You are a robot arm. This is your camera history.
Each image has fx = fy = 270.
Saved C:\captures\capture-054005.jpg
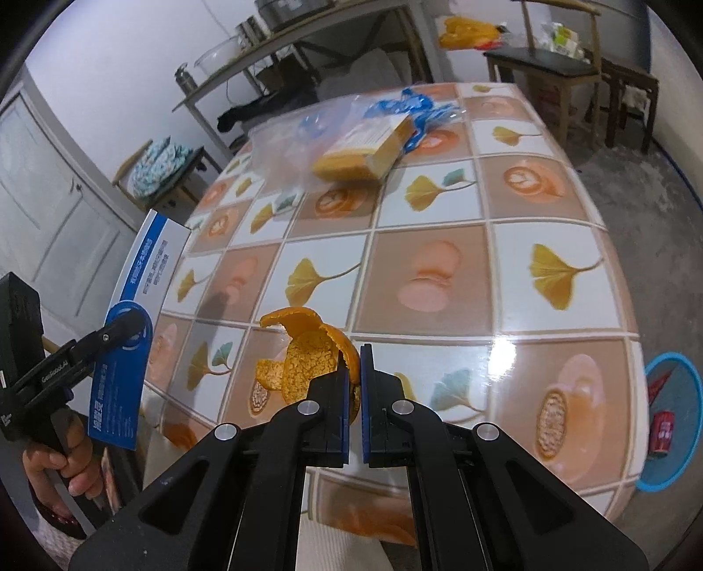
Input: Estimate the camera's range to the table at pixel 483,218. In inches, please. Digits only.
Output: 7.7
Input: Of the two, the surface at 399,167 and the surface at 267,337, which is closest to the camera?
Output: surface at 267,337
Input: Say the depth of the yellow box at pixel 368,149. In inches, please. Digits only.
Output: 9.2
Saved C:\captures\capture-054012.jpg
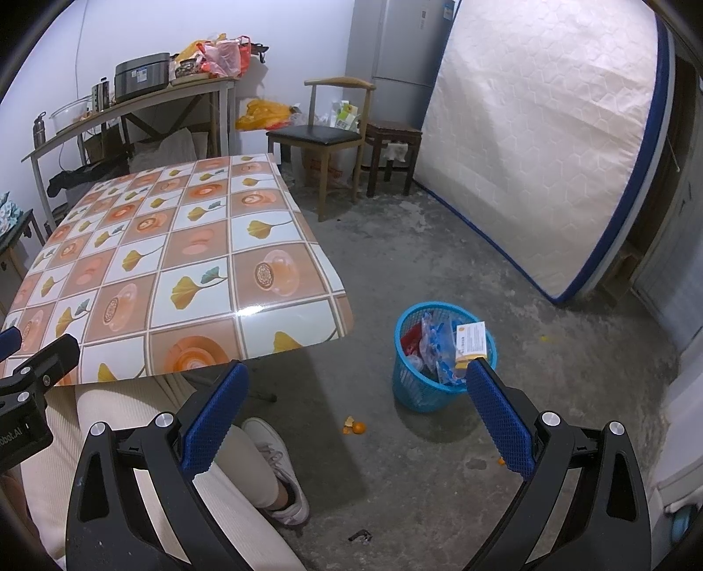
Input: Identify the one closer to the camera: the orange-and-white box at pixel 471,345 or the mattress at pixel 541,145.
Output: orange-and-white box
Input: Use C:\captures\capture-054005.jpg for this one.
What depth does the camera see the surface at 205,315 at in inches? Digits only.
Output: 10.3
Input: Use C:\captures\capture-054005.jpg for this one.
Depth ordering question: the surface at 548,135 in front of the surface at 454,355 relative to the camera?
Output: No.
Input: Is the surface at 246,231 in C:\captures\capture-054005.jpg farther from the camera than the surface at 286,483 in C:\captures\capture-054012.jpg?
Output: No.
